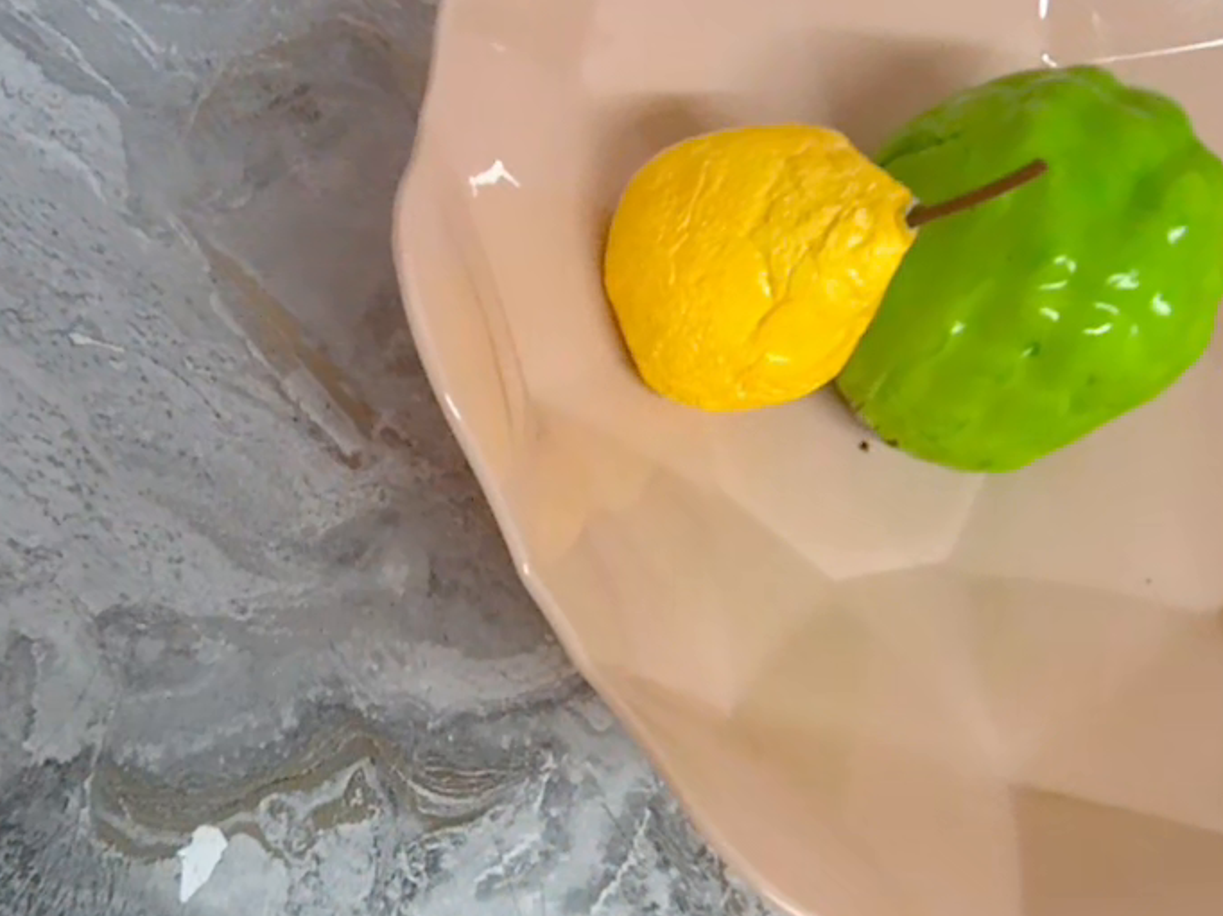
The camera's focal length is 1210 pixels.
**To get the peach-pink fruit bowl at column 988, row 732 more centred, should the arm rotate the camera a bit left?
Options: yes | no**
no

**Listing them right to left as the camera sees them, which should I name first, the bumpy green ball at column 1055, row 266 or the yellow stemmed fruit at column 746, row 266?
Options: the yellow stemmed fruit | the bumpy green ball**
the bumpy green ball

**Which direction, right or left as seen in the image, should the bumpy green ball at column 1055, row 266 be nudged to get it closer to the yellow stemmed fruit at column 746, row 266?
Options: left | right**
left

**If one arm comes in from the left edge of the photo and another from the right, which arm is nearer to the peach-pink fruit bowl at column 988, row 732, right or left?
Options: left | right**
right

